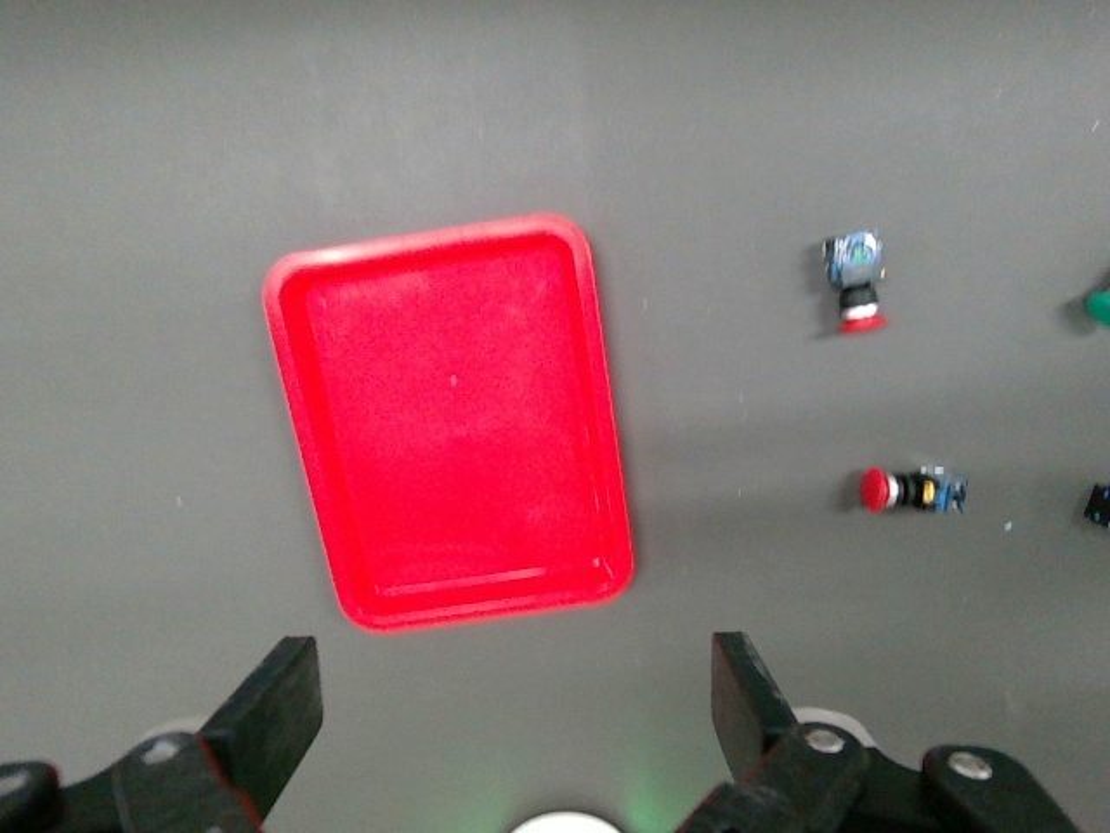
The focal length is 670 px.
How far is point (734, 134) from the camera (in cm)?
53.2
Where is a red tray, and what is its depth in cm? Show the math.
Location: (441, 354)
Opposite edges: (420, 235), (481, 617)
Size in pixels = √((481 − 420)² + (617 − 235)²) = 387 px
Actual size ≈ 33.7 cm
Distance from the camera = focal length × actual size ÷ size in pixels = 670 × 33.7 ÷ 387 = 58.3 cm
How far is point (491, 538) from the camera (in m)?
0.612
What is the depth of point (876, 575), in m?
0.622
